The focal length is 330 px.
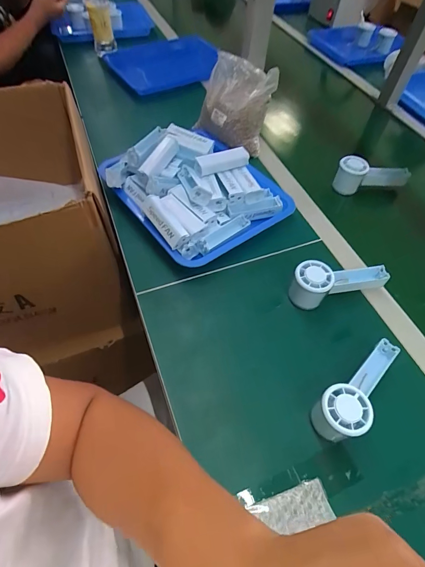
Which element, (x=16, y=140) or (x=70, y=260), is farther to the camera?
(x=16, y=140)

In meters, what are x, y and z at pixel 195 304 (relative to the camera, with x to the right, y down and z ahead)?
(-0.027, 0.033, 0.511)

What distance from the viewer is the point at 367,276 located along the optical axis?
514 mm

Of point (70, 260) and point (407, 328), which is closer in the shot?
point (407, 328)

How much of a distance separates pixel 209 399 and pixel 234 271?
0.710 ft

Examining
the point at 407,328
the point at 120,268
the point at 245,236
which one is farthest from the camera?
the point at 120,268

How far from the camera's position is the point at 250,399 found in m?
0.441

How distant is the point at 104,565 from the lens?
1.047ft

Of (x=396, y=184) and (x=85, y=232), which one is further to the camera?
(x=396, y=184)

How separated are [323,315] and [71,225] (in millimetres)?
412

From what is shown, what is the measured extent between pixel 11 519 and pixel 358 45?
5.064 feet

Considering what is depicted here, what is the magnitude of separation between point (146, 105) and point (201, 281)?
52.6cm

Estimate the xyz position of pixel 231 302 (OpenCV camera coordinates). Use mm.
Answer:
(30, 29, 515)

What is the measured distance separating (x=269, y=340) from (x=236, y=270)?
13.6 cm

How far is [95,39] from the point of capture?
1.054 meters

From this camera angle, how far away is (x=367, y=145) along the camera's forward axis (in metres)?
1.039

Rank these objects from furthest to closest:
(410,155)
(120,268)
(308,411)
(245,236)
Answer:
(410,155) → (120,268) → (245,236) → (308,411)

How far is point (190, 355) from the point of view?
0.474 metres

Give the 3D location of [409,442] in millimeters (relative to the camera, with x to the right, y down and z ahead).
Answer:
(244, 197, 405)

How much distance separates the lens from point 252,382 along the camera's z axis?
452 millimetres

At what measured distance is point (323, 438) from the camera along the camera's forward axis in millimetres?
405

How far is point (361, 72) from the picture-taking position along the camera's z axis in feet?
3.695

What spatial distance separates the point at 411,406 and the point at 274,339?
19.2cm
